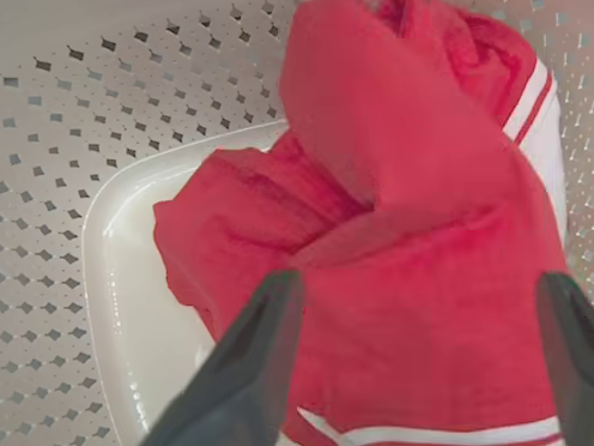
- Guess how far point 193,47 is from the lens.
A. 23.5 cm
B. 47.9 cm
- A
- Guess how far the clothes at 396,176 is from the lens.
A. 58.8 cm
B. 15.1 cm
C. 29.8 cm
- B
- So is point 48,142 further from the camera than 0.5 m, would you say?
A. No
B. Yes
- A
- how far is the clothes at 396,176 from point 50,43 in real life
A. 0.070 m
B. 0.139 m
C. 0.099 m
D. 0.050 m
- B
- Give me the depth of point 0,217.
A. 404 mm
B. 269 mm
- B
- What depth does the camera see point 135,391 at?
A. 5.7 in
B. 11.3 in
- B
